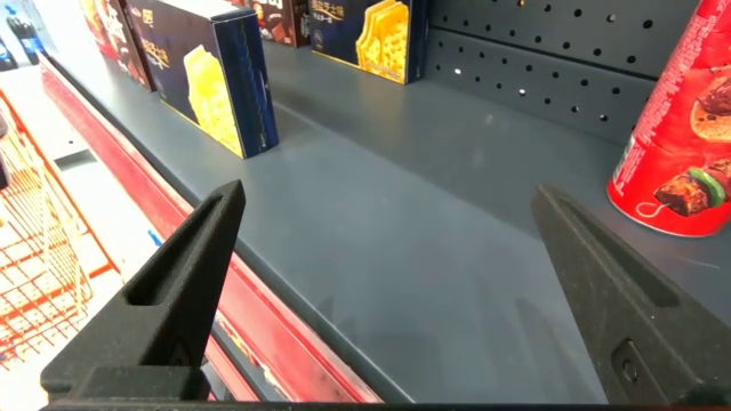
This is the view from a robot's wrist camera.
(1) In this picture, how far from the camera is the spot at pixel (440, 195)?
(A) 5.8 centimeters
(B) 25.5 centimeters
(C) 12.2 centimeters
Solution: (B)
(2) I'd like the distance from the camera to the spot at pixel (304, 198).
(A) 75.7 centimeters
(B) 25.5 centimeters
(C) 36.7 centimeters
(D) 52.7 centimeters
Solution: (B)
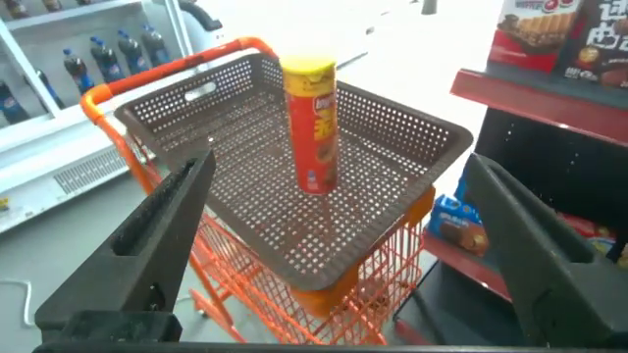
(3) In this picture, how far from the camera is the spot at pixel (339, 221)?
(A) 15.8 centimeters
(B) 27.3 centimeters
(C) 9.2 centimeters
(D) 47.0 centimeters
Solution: (D)
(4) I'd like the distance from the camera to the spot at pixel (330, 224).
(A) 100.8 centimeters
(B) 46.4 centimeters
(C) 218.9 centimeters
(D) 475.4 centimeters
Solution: (B)
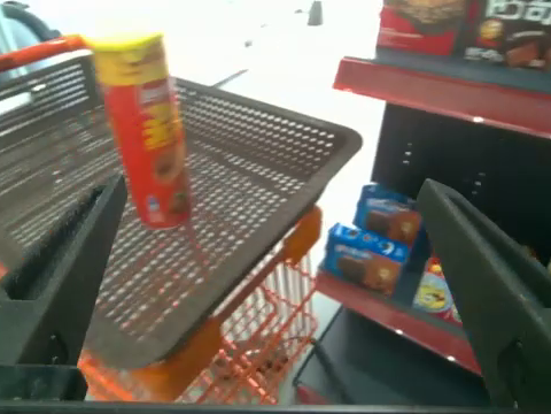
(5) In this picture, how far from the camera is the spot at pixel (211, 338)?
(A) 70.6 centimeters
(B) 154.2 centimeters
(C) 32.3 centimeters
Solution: (C)
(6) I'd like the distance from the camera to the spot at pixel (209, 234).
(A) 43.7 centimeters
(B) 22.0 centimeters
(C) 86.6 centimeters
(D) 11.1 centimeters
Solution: (A)
